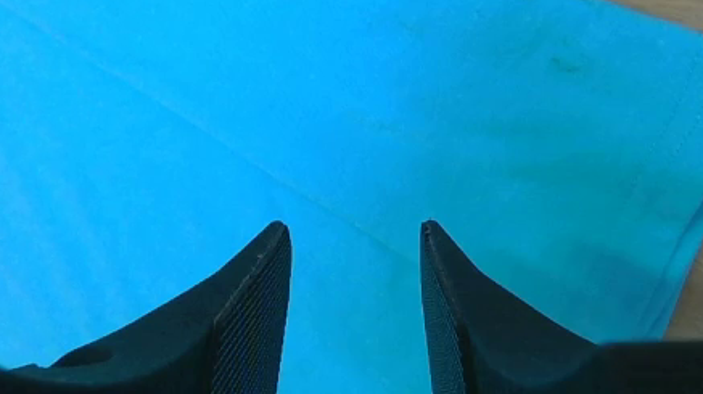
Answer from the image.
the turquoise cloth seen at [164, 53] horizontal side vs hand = left
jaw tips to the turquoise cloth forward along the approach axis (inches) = 5
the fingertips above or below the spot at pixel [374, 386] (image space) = above
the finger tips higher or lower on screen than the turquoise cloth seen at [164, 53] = lower
